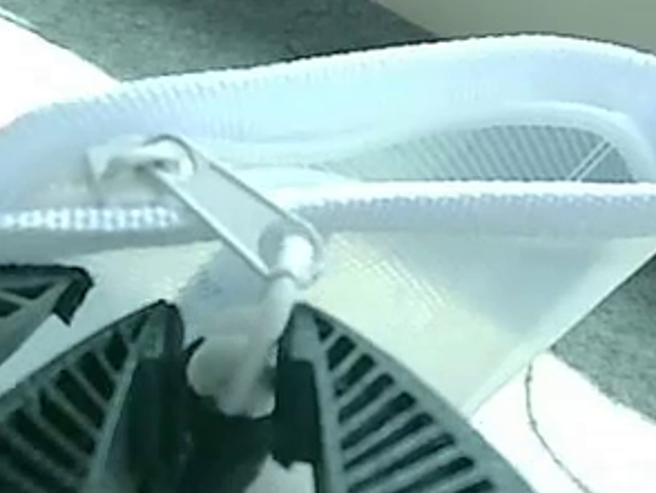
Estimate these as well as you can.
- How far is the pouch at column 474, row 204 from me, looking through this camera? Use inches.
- 6.0 inches
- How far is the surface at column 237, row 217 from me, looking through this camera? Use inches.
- 5.0 inches
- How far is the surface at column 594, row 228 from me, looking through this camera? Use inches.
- 6.4 inches
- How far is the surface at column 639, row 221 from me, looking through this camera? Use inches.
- 6.4 inches
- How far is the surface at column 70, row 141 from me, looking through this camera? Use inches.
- 5.2 inches
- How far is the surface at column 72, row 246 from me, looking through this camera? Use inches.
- 5.4 inches
